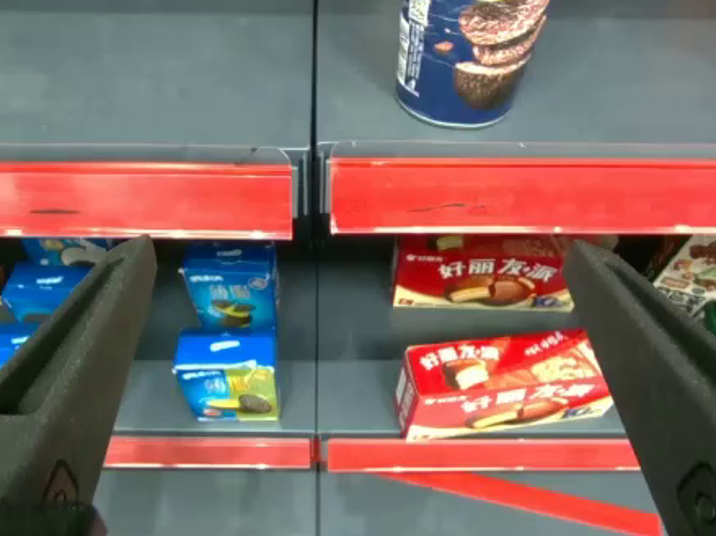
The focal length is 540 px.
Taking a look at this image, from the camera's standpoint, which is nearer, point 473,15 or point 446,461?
point 473,15

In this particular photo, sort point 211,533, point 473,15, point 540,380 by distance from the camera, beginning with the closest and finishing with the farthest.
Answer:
1. point 473,15
2. point 540,380
3. point 211,533

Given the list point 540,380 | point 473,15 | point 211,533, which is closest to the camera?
point 473,15

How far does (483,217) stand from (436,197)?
0.027 meters

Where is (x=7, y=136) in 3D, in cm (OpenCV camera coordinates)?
(-18.0, -6.8, 26.3)

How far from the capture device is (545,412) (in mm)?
573

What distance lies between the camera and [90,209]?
0.870 feet

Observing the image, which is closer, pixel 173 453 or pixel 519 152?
pixel 519 152

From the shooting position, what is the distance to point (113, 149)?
261 millimetres

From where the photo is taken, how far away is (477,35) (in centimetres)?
24.2

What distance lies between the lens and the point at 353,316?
0.665m

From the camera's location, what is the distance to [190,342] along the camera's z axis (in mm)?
497

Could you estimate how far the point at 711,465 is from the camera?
0.079 metres

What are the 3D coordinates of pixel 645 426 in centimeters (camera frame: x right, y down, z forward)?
(5.0, 2.8, 9.6)

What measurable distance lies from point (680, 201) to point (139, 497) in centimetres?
81.4

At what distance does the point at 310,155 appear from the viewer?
0.270 m

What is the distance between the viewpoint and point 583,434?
0.595 meters

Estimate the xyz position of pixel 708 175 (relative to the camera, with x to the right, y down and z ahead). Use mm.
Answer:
(175, -46, 277)

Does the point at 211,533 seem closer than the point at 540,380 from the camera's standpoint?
No

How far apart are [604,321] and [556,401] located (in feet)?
1.600

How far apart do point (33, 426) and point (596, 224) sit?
0.276 m

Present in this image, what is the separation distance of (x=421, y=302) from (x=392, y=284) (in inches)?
1.69

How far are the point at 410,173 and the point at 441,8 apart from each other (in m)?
0.074
